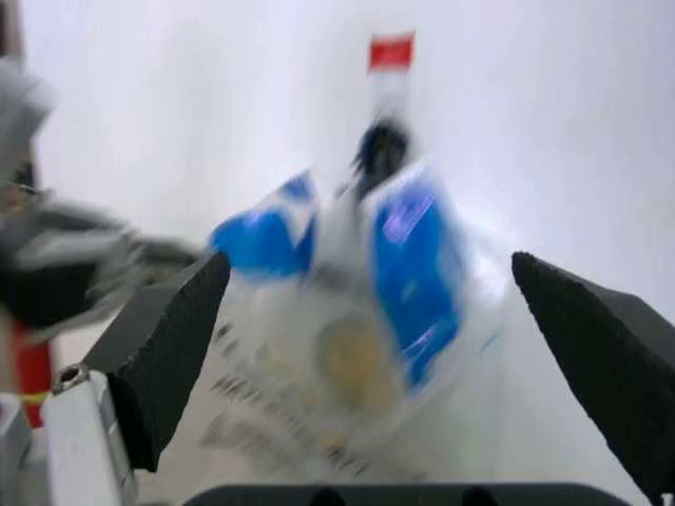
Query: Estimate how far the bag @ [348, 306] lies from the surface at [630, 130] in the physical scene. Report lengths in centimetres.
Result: 30.9 centimetres.
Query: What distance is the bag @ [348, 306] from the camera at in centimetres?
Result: 43.4 centimetres.
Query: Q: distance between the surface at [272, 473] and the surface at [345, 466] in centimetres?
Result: 13.1 centimetres.
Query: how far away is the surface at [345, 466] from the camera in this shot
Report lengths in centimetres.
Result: 45.8 centimetres.
